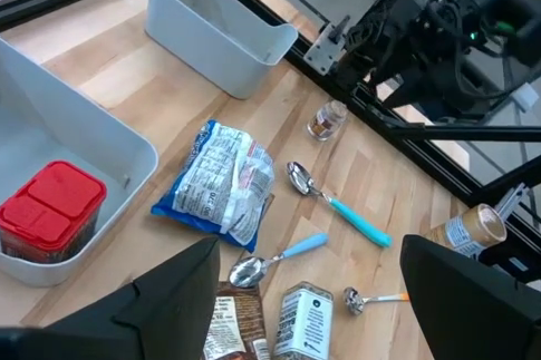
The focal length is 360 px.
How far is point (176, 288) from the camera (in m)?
0.074
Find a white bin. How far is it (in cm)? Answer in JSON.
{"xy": [6, 122], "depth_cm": 34.5}
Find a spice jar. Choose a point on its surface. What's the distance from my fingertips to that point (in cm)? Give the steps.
Where the fingertips would meet: at (312, 250), depth ≈ 11.0 cm
Spice jar: at (301, 350), depth ≈ 34.1 cm
Forward = object depth - fingertip depth = 34.1 - 11.0 = 23.1 cm
Right of the fingertips ≈ 1.2 cm
Down from the fingertips ≈ 13.6 cm
Distance = √(forward² + right² + down²) = √(23.1² + 1.2² + 13.6²) = 26.8 cm
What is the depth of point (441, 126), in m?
0.655
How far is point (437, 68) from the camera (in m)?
0.424
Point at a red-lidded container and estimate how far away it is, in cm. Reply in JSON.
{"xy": [46, 216], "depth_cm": 24.8}
